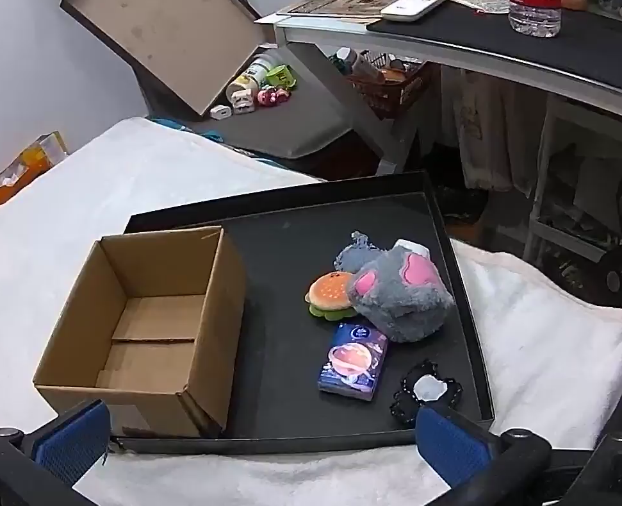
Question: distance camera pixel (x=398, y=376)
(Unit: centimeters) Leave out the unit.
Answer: 43

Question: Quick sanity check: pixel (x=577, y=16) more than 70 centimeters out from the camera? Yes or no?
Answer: No.

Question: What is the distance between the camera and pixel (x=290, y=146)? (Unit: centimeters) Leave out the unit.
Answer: 81

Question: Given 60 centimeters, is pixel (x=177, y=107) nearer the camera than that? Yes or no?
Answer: No.

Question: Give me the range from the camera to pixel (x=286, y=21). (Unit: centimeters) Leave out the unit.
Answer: 58

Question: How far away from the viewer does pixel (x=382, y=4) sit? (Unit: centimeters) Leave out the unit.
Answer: 58

